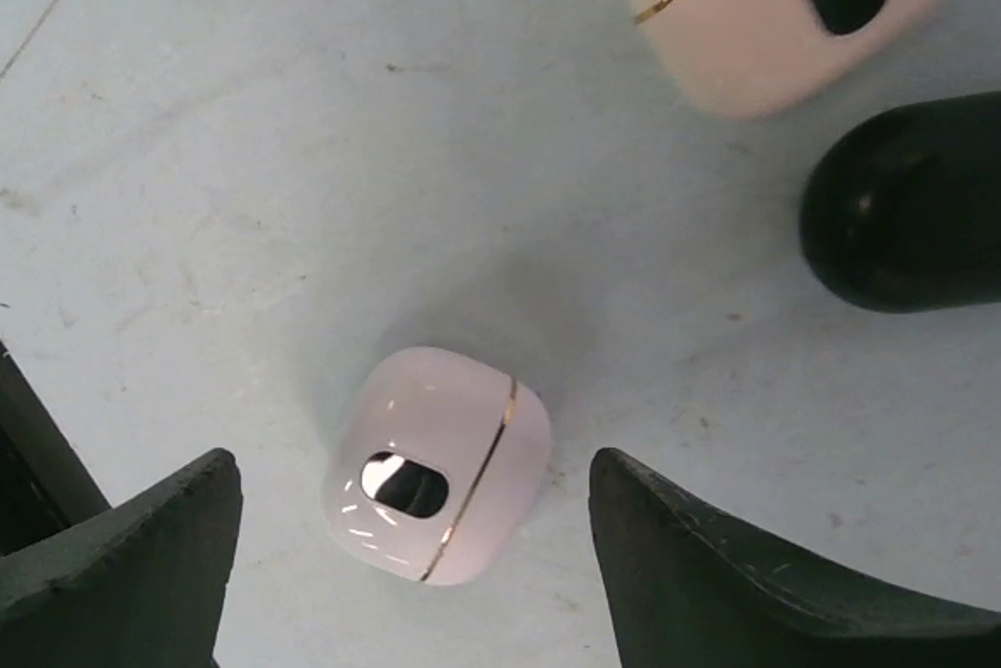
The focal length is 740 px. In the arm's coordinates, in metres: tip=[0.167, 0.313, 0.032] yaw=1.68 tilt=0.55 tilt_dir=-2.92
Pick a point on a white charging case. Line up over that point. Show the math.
White charging case: pixel (436, 470)
Spot straight below the gripper: (412, 456)
Offset right in the image ≈ 0.005 m
Offset up in the image ≈ -0.004 m
Image right, in the arm's axes = (cos(yaw), sin(yaw)) = (cos(1.68), sin(1.68)) = (-0.109, 0.994)
Image up, in the arm's axes = (-sin(yaw), cos(yaw)) = (-0.994, -0.109)
Move = offset right × image right + offset up × image up = 0.005 × (-0.109, 0.994) + (-0.004) × (-0.994, -0.109) = (0.003, 0.005) m
Goal = tip + move = (0.167, 0.313) + (0.003, 0.005) = (0.170, 0.318) m
Distance to move = √(0.003² + 0.005²) = 0.006 m
Lined up before the move (within 0.02 m)? 0.006 < 0.02, so yes
